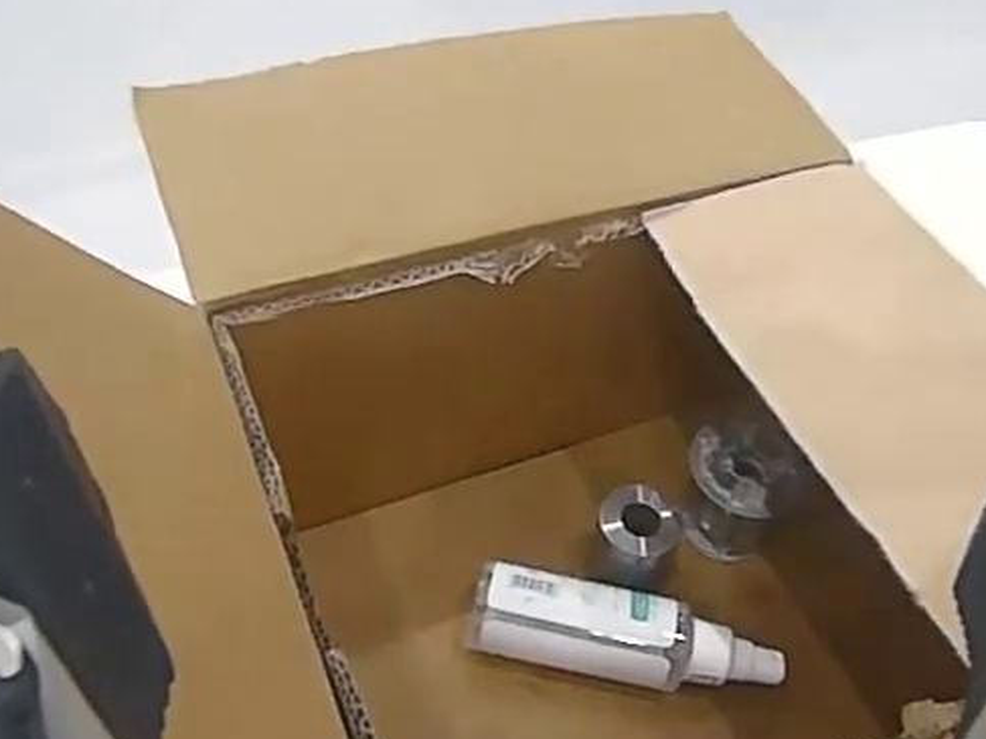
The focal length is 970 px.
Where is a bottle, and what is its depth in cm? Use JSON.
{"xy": [626, 634], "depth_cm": 41.3}
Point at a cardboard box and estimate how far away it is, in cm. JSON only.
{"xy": [480, 278], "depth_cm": 39.8}
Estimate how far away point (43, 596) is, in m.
0.089
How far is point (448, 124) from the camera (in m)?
0.421
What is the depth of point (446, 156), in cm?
41.0
